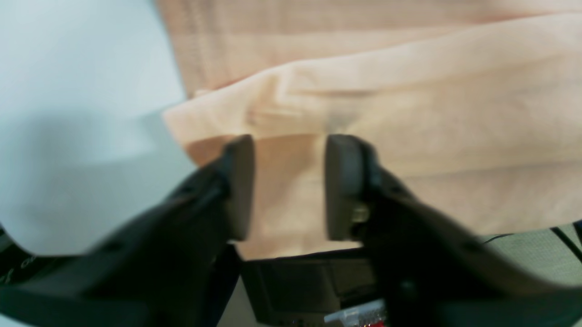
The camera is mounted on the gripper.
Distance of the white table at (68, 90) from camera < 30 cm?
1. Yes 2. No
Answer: 1
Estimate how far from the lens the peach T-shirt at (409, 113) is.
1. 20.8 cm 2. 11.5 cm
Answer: 2
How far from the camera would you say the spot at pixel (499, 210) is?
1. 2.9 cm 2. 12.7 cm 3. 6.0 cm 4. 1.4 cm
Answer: 2
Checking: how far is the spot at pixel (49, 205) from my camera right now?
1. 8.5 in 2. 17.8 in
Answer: 1
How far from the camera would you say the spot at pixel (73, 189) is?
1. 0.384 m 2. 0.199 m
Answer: 2
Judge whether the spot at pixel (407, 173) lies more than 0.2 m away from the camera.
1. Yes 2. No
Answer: 2
